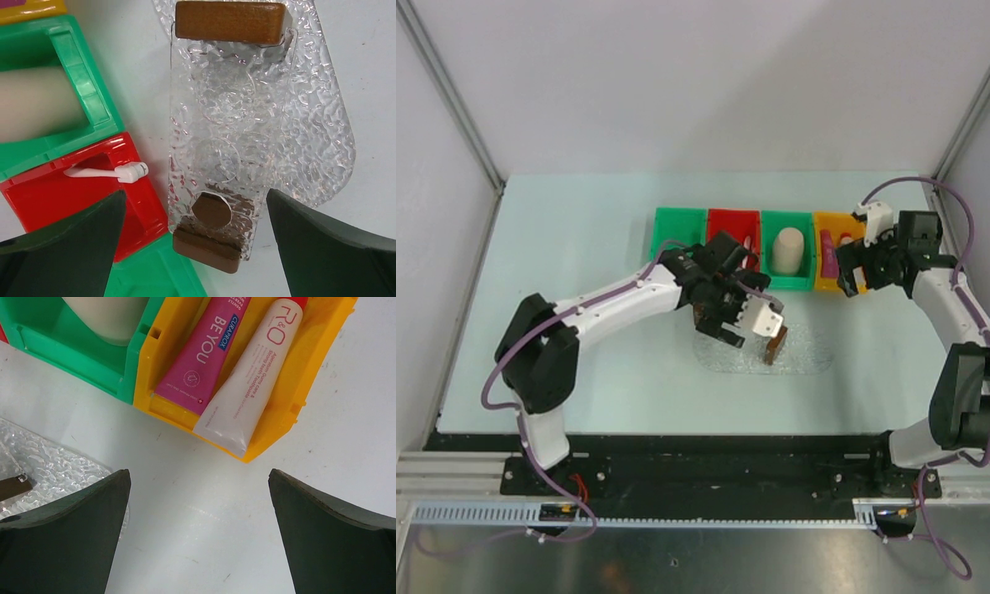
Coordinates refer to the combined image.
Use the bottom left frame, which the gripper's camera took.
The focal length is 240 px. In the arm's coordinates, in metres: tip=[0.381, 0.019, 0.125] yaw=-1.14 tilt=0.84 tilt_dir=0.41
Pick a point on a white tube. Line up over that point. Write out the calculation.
White tube: pixel (253, 376)
Going straight down, the gripper lands at: (198, 457)
Error right in the picture ≈ 0.046 m
Error up in the picture ≈ 0.072 m
Picture right, in the arm's axes = (cos(yaw), sin(yaw)) = (cos(-1.14), sin(-1.14)) = (0.418, -0.909)
Picture up, in the arm's axes = (-sin(yaw), cos(yaw)) = (0.909, 0.418)
Move = error right · picture right + error up · picture up = 0.046 · (0.418, -0.909) + 0.072 · (0.909, 0.418) = (0.085, -0.012) m
Target = tip + move = (0.381, 0.019) + (0.085, -0.012) = (0.466, 0.007) m
Distance to move = √(0.085² + (-0.012)²) = 0.086 m
Lined up already (within 0.02 m)? 0.086 ≥ 0.02, so no
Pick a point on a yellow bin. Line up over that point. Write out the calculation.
Yellow bin: pixel (309, 371)
Going straight down, the gripper lands at: (198, 457)
Error right in the picture ≈ 0.080 m
Error up in the picture ≈ 0.070 m
Picture right, in the arm's axes = (cos(yaw), sin(yaw)) = (cos(-1.14), sin(-1.14)) = (0.418, -0.909)
Picture up, in the arm's axes = (-sin(yaw), cos(yaw)) = (0.909, 0.418)
Move = error right · picture right + error up · picture up = 0.080 · (0.418, -0.909) + 0.070 · (0.909, 0.418) = (0.097, -0.043) m
Target = tip + move = (0.381, 0.019) + (0.097, -0.043) = (0.478, -0.024) m
Distance to move = √(0.097² + (-0.043)²) = 0.106 m
Lined up already (within 0.02 m)? 0.106 ≥ 0.02, so no
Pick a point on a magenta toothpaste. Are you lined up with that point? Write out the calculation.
Magenta toothpaste: pixel (204, 353)
Going straight down, the gripper lands at: (198, 457)
Error right in the picture ≈ 0.006 m
Error up in the picture ≈ 0.093 m
Picture right, in the arm's axes = (cos(yaw), sin(yaw)) = (cos(-1.14), sin(-1.14)) = (0.418, -0.909)
Picture up, in the arm's axes = (-sin(yaw), cos(yaw)) = (0.909, 0.418)
Move = error right · picture right + error up · picture up = 0.006 · (0.418, -0.909) + 0.093 · (0.909, 0.418) = (0.087, 0.033) m
Target = tip + move = (0.381, 0.019) + (0.087, 0.033) = (0.468, 0.052) m
Distance to move = √(0.087² + 0.033²) = 0.093 m
Lined up (within 0.02 m)? 0.093 ≥ 0.02, so no
